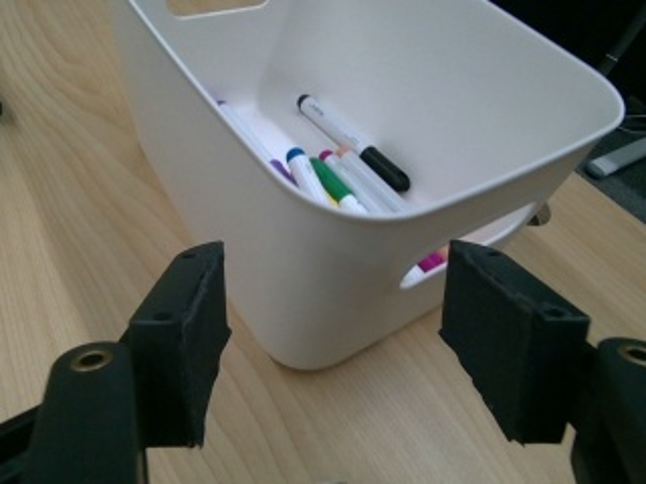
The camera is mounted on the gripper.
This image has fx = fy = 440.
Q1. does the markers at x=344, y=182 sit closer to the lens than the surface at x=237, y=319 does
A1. No.

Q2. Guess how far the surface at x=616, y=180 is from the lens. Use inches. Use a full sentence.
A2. The surface at x=616, y=180 is at a depth of 60.2 inches.

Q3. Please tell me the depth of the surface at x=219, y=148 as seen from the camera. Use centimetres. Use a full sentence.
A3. The distance from the camera to the surface at x=219, y=148 is 17.2 centimetres.

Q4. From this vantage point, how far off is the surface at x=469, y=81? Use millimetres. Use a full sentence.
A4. The estimated depth of the surface at x=469, y=81 from the camera is 272 millimetres.

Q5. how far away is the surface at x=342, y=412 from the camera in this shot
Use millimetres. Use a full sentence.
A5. The surface at x=342, y=412 has a depth from the camera of 242 millimetres.

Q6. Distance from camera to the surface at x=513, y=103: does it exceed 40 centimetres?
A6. No.

